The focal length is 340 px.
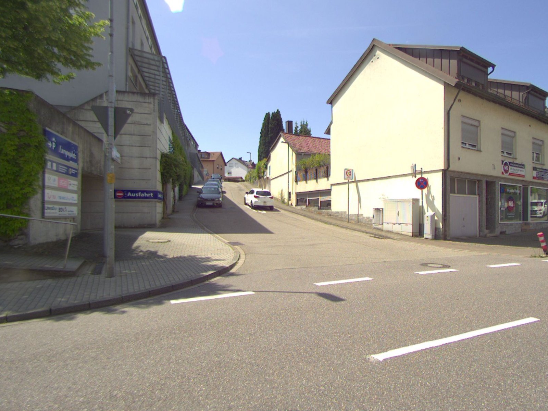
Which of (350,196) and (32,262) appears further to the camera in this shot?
(350,196)

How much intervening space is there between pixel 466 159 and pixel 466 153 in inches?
11.3

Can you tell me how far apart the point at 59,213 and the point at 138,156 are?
6.32 meters

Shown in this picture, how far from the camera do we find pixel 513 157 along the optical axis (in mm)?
18911

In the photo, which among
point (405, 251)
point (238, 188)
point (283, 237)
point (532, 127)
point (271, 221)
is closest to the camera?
point (405, 251)

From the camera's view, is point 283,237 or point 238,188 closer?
point 283,237

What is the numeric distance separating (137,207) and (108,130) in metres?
9.45

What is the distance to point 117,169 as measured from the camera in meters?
16.1

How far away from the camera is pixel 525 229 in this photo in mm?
19113

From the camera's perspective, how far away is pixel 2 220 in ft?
27.6

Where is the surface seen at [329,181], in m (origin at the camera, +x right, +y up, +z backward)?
(3.88, 1.61, -23.17)

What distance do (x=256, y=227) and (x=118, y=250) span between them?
297 inches

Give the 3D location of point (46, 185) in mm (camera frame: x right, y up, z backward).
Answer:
(-6173, 508, -9613)

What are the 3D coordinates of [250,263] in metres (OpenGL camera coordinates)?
(-0.62, -1.52, -9.30)

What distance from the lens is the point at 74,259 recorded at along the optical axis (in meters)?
8.83

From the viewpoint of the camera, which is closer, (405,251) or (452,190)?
(405,251)

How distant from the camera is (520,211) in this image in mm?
20445

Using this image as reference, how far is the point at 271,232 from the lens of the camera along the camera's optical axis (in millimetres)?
15084

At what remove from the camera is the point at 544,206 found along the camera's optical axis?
2175 centimetres

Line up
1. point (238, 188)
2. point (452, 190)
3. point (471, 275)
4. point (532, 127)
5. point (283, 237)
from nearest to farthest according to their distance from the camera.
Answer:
point (471, 275) < point (283, 237) < point (452, 190) < point (532, 127) < point (238, 188)

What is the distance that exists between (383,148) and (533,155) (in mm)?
11580

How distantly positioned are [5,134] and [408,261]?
35.8 feet

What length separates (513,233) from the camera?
17.4 metres
